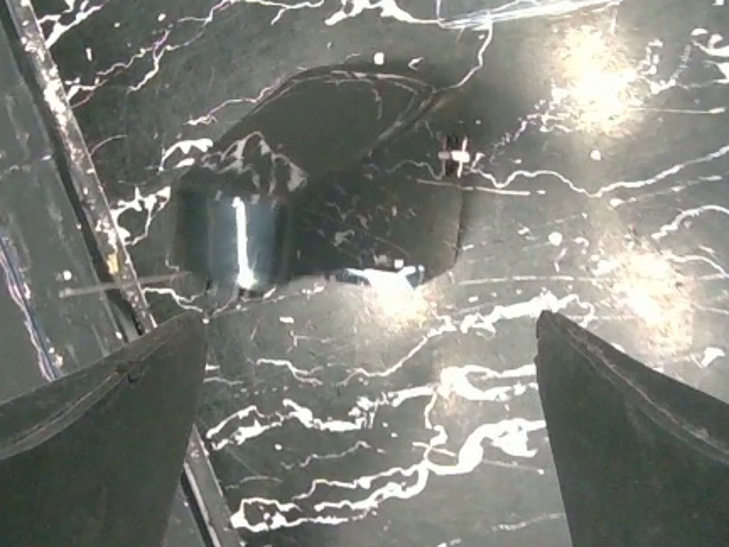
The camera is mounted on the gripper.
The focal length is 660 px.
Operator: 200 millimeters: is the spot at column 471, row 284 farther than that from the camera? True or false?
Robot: true
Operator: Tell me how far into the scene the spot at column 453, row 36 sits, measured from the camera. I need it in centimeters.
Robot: around 34.3 centimeters
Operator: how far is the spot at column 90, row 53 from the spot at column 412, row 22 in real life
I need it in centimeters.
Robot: around 20.0 centimeters
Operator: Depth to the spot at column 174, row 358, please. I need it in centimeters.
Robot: around 12.7 centimeters
